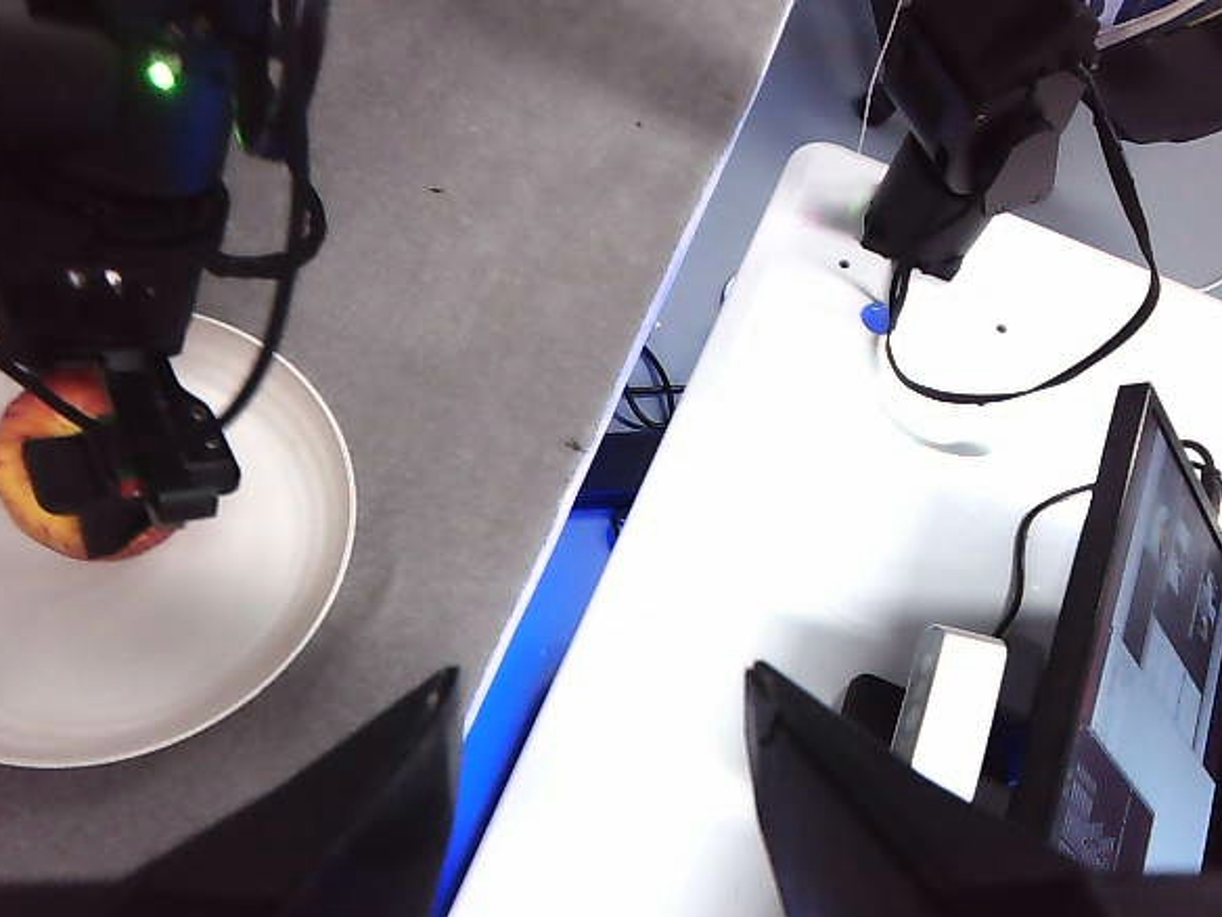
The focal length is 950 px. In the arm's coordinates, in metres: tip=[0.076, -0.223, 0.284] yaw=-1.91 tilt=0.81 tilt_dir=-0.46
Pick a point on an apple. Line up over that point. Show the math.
Apple: pixel (19, 463)
Where the gripper would land: (521, 867)
Gap right in the image ~ -0.192 m
Gap up in the image ~ 0.132 m
Image right, in the arm's axes = (cos(yaw), sin(yaw)) = (cos(-1.91), sin(-1.91)) = (-0.333, -0.943)
Image up, in the arm's axes = (-sin(yaw), cos(yaw)) = (0.943, -0.333)
Move = gap right * image right + gap up * image up = -0.192 * (-0.333, -0.943) + 0.132 * (0.943, -0.333) = (0.188, 0.137) m
Target = tip + move = (0.076, -0.223) + (0.188, 0.137) = (0.264, -0.086) m
Distance to move = sqrt(0.188**2 + 0.137**2) = 0.233 m
Lined up to begin with (within 0.02 m)? 0.233 >= 0.02, so no
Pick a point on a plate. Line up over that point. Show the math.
Plate: pixel (235, 608)
Where the gripper would land: (521, 867)
Gap right in the image ~ -0.123 m
Gap up in the image ~ 0.100 m
Image right, in the arm's axes = (cos(yaw), sin(yaw)) = (cos(-1.91), sin(-1.91)) = (-0.333, -0.943)
Image up, in the arm's axes = (-sin(yaw), cos(yaw)) = (0.943, -0.333)
Move = gap right * image right + gap up * image up = -0.123 * (-0.333, -0.943) + 0.100 * (0.943, -0.333) = (0.135, 0.083) m
Target = tip + move = (0.076, -0.223) + (0.135, 0.083) = (0.211, -0.140) m
Distance to move = sqrt(0.135**2 + 0.083**2) = 0.158 m
Lined up to begin with (within 0.02 m)? 0.158 >= 0.02, so no
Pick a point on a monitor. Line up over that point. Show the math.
Monitor: pixel (1156, 629)
Where the gripper would land: (521, 867)
Gap right in the image ~ 0.223 m
Gap up in the image ~ 0.075 m
Image right, in the arm's axes = (cos(yaw), sin(yaw)) = (cos(-1.91), sin(-1.91)) = (-0.333, -0.943)
Image up, in the arm's axes = (-sin(yaw), cos(yaw)) = (0.943, -0.333)
Move = gap right * image right + gap up * image up = 0.223 * (-0.333, -0.943) + 0.075 * (0.943, -0.333) = (-0.004, -0.235) m
Target = tip + move = (0.076, -0.223) + (-0.004, -0.235) = (0.072, -0.458) m
Distance to move = sqrt((-0.004)**2 + (-0.235)**2) = 0.235 m
Lined up to begin with (within 0.02 m)? 0.235 >= 0.02, so no
